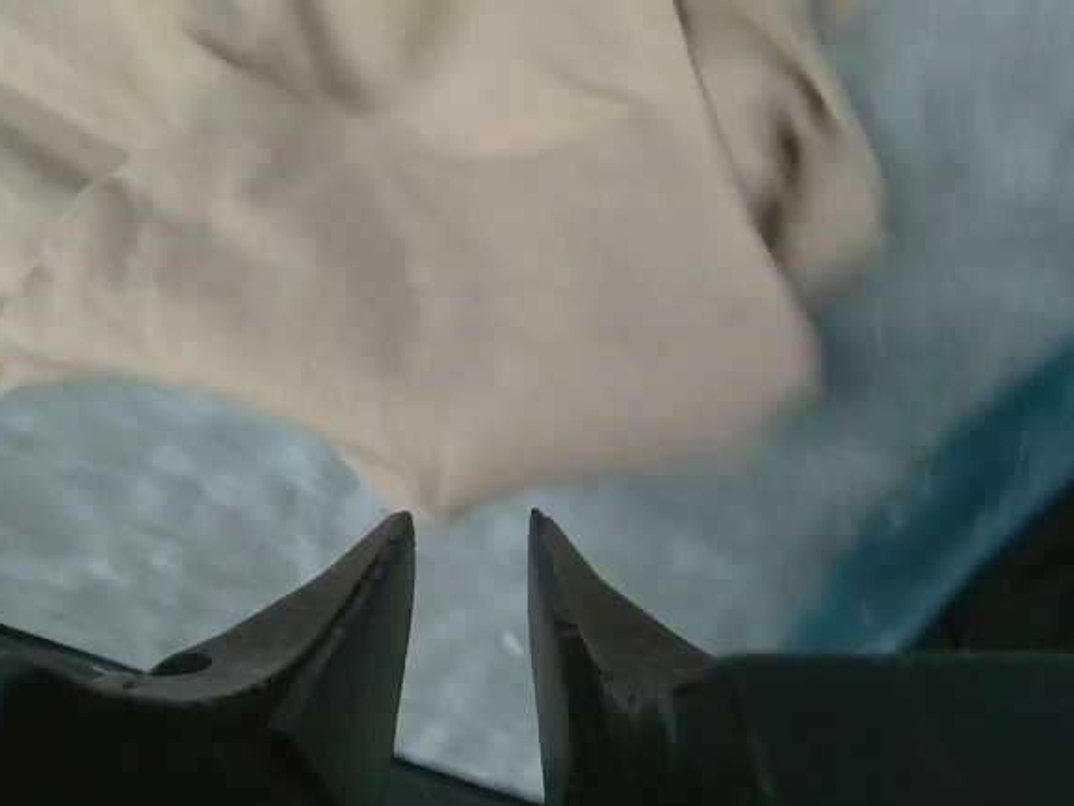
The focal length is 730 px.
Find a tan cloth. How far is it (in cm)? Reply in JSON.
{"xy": [448, 233], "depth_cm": 25.2}
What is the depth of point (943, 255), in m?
0.224
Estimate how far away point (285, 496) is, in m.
0.299
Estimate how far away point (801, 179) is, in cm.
22.5
